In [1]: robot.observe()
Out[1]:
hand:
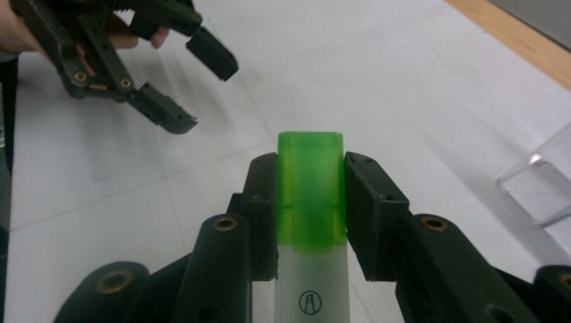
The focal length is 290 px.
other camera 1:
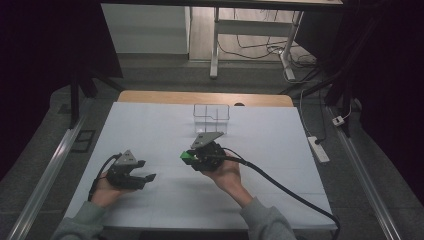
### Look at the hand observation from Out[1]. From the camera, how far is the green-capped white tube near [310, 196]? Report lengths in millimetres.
~85 mm

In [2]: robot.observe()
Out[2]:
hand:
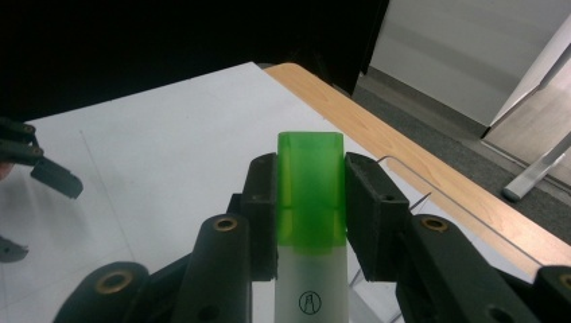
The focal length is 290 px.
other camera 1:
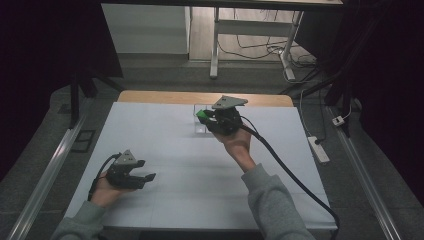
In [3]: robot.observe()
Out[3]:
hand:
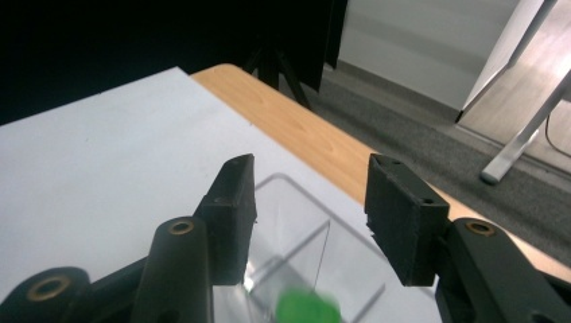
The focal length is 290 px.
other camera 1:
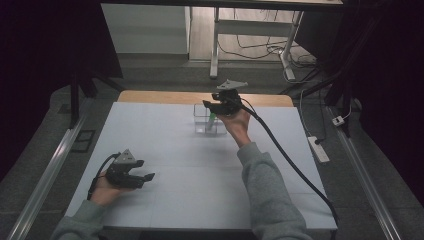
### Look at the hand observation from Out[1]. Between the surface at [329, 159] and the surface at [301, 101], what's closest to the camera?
The surface at [329, 159]

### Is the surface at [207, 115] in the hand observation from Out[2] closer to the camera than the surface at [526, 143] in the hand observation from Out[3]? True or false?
True

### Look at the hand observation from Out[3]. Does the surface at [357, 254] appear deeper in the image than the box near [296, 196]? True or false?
False

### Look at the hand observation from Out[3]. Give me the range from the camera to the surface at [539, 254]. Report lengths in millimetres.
~270 mm

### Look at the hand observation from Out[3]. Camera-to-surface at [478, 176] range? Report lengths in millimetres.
~1205 mm

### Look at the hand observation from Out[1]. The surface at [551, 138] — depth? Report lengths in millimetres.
~262 mm

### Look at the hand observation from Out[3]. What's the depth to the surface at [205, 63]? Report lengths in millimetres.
~1132 mm

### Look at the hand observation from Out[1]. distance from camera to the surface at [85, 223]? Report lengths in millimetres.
~204 mm

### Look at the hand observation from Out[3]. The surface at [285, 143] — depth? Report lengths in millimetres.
~382 mm

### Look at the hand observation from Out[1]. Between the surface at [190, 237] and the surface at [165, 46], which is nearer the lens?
The surface at [190, 237]

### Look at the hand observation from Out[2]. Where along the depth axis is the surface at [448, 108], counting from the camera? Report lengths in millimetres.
~1563 mm

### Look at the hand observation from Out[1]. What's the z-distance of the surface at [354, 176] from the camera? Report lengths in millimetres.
~81 mm

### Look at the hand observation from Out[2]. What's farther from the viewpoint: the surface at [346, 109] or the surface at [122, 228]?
The surface at [346, 109]

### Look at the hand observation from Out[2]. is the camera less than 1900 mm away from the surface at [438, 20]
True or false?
True

